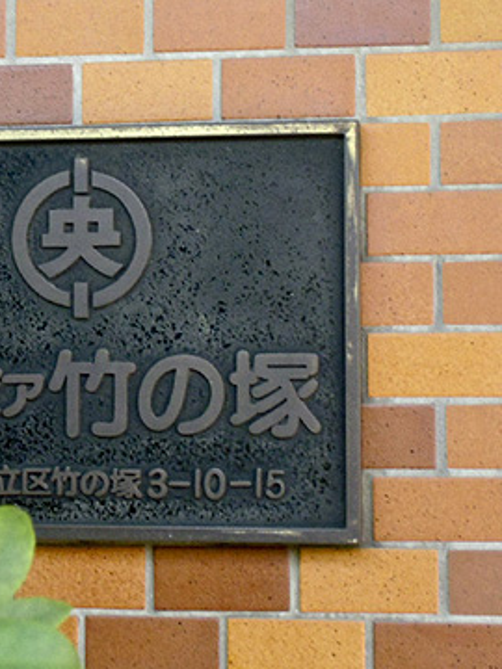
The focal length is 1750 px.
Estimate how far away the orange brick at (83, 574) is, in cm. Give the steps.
Edges: (23, 585), (146, 586)
True span ~ 9.0 cm
Span in pixels = sqrt((146 - 23)**2 + (586 - 585)**2) = 123 px
Depth = focal length * true span / span in pixels = 1750 * 9.0 / 123 = 128.0 cm
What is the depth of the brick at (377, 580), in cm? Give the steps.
Edges: (300, 580), (438, 580)
True span ~ 9.9 cm
Span in pixels = 438 - 300 = 138 px
Depth = focal length * true span / span in pixels = 1750 * 9.9 / 138 = 125.5 cm
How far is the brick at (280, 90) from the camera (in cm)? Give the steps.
Edges: (222, 86), (354, 86)
True span ~ 9.7 cm
Span in pixels = 354 - 222 = 132 px
Depth = focal length * true span / span in pixels = 1750 * 9.7 / 132 = 128.6 cm
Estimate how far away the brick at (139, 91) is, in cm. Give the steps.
Edges: (82, 94), (212, 89)
True span ~ 9.6 cm
Span in pixels = sqrt((212 - 82)**2 + (94 - 89)**2) = 130 px
Depth = focal length * true span / span in pixels = 1750 * 9.6 / 130 = 129.2 cm
